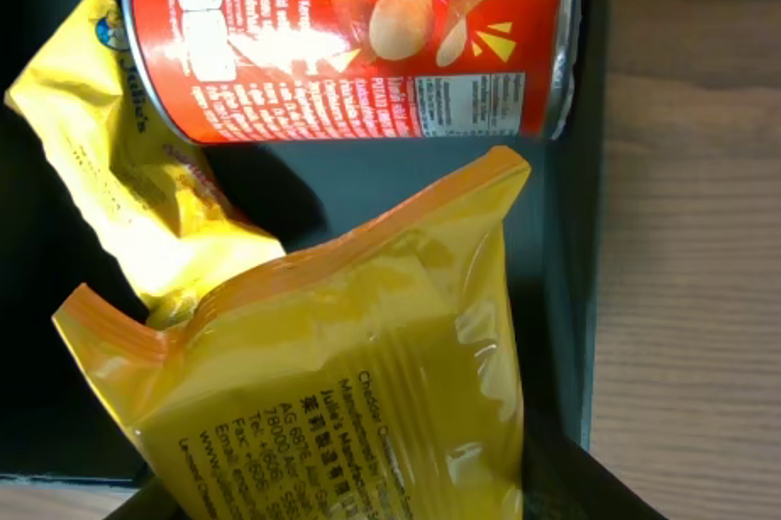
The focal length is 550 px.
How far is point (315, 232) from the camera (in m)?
0.20
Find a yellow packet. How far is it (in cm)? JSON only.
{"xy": [317, 407], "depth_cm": 6.7}
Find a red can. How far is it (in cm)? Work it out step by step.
Pixel: (309, 43)
Opposite edges: (132, 44), (573, 44)
Size in the image = 573 - 132 = 441 px
Real size ≈ 10.0 cm
Depth = focal length · real size / size in the image = 550 · 10.0 / 441 = 12.5 cm
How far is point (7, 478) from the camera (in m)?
0.16
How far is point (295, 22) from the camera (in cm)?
12.2
